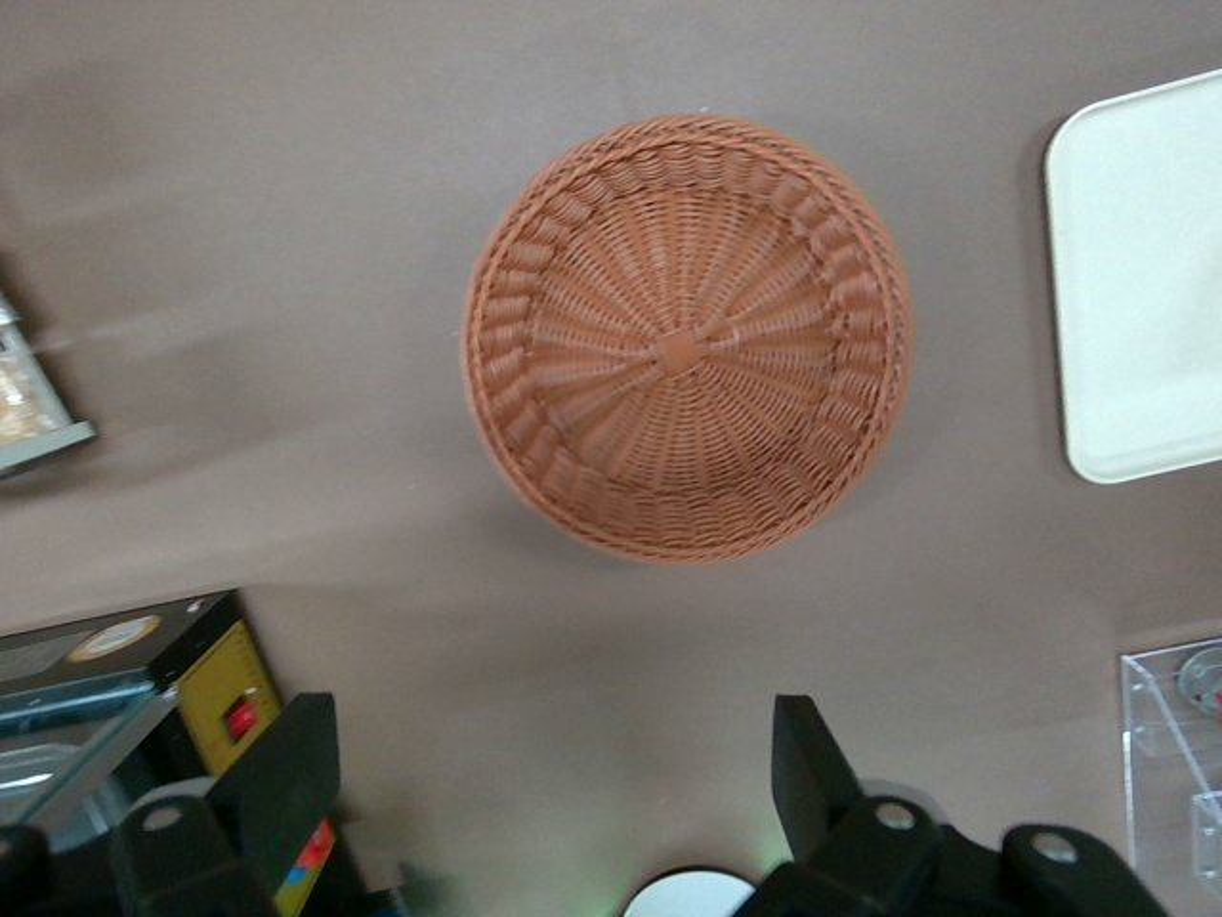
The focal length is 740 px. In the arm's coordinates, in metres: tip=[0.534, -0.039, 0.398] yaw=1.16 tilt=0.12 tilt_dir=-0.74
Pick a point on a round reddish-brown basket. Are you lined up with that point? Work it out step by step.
Round reddish-brown basket: at (690, 323)
Going straight down, the gripper lands at: (615, 394)
Gap right in the image: about 0.052 m
Gap up in the image: about 0.050 m
Image right, in the arm's axes = (cos(yaw), sin(yaw)) = (cos(1.16), sin(1.16)) = (0.399, 0.917)
Image up, in the arm's axes = (-sin(yaw), cos(yaw)) = (-0.917, 0.399)
Move = gap right * image right + gap up * image up = 0.052 * (0.399, 0.917) + 0.050 * (-0.917, 0.399) = (-0.025, 0.068) m
Target = tip + move = (0.534, -0.039) + (-0.025, 0.068) = (0.509, 0.029) m
Distance to move = sqrt((-0.025)^2 + 0.068^2) = 0.072 m
Lined up (within 0.02 m)? 0.072 >= 0.02, so no
